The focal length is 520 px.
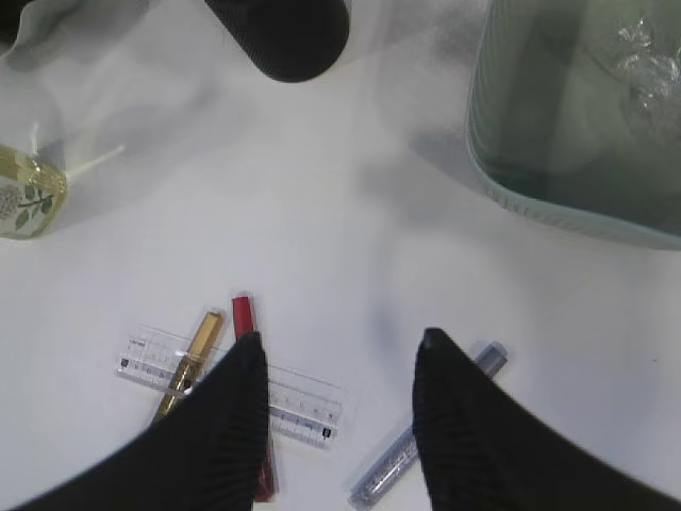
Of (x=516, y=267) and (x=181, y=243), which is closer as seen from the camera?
(x=516, y=267)

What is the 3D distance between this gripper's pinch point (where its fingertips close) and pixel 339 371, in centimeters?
23.2

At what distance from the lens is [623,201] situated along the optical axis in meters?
0.318

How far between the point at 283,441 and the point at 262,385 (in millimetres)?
256

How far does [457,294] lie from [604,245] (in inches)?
3.66

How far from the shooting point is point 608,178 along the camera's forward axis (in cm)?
32.2

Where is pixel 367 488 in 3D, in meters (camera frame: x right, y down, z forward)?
(0.015, 0.154, 0.320)

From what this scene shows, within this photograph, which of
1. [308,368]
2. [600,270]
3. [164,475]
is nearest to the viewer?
[164,475]

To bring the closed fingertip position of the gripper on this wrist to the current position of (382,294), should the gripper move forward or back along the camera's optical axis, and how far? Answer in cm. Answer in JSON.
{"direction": "forward", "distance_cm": 22.5}

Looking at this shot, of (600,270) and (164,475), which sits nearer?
(164,475)

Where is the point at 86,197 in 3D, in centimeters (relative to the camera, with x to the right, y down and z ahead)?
(-19.9, -2.9, 40.9)

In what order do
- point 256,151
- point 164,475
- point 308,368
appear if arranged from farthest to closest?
1. point 256,151
2. point 308,368
3. point 164,475

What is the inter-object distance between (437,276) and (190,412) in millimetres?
270

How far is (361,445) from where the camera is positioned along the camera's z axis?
1.096ft

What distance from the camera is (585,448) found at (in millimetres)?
306

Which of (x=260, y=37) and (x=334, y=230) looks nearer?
(x=260, y=37)

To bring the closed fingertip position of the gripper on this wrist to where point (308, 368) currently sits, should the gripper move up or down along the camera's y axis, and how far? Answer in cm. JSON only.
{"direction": "down", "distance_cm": 6.4}

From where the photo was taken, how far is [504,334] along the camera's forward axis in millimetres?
325

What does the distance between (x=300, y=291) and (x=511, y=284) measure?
138 millimetres

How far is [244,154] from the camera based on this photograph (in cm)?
38.4

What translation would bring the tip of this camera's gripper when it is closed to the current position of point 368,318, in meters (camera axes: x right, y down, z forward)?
(0.018, 0.030, 0.224)

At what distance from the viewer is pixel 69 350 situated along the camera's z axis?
15.42 inches

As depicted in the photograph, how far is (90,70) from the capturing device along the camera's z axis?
1.401 feet

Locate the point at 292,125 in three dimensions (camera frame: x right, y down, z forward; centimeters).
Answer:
(-3.7, -8.0, 37.9)

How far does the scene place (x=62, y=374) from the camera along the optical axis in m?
0.390

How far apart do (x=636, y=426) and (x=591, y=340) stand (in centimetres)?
5.3

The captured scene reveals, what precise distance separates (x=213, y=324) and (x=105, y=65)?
0.232 meters
